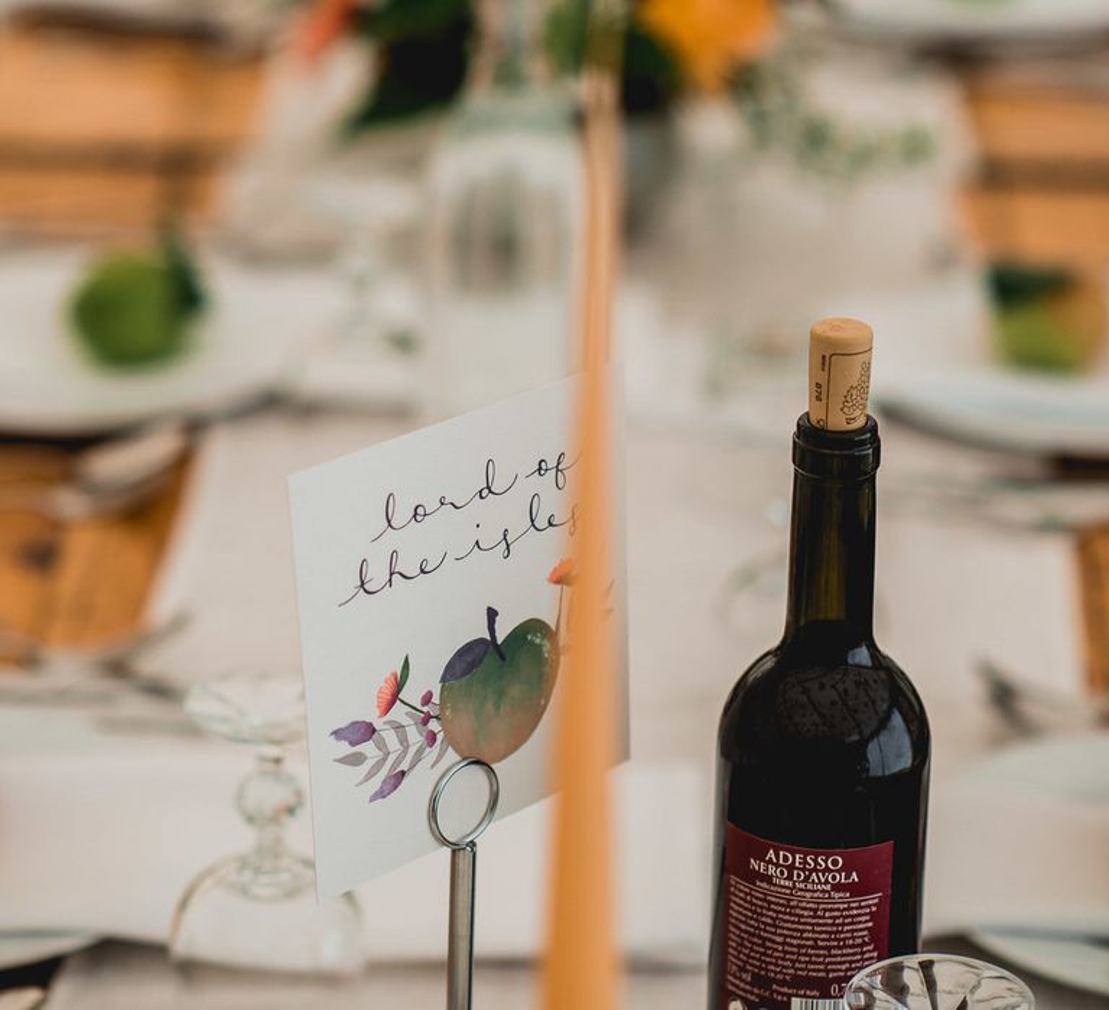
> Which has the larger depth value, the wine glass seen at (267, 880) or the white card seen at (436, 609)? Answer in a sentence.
In terms of distance to the camera, between the wine glass seen at (267, 880) and the white card seen at (436, 609) the larger belongs to the wine glass.
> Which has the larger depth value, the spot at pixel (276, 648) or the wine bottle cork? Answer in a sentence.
In terms of distance to the camera, between the spot at pixel (276, 648) and the wine bottle cork the larger belongs to the spot at pixel (276, 648).
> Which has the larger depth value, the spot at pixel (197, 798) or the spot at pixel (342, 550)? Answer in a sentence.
In terms of distance to the camera, between the spot at pixel (197, 798) and the spot at pixel (342, 550) the larger belongs to the spot at pixel (197, 798).
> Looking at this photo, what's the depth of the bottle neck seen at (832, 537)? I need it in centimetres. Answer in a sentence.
Measured from the camera, the bottle neck seen at (832, 537) is 102.4 centimetres away.
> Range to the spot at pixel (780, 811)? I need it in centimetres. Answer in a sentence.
The spot at pixel (780, 811) is at a depth of 102.8 centimetres.
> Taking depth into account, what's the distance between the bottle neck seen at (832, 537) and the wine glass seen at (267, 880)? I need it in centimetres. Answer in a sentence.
The distance from the bottle neck seen at (832, 537) to the wine glass seen at (267, 880) is 29.5 centimetres.
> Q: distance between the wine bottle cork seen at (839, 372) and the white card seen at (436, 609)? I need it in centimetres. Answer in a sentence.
The distance separating the wine bottle cork seen at (839, 372) and the white card seen at (436, 609) is roughly 16.8 centimetres.
